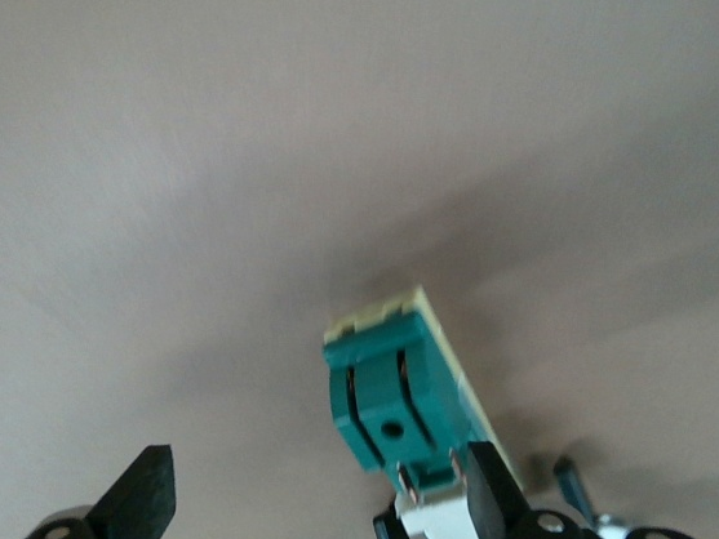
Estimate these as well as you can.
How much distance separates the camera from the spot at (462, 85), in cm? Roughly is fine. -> Approx. 18 centimetres.
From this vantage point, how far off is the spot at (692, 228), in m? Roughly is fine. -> Approx. 0.18 metres.
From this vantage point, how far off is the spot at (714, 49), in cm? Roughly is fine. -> Approx. 16 centimetres.
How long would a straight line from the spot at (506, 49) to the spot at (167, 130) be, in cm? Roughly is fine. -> Approx. 13 centimetres.
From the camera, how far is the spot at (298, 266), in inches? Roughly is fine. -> Approx. 8 inches.
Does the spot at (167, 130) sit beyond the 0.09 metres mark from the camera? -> Yes.
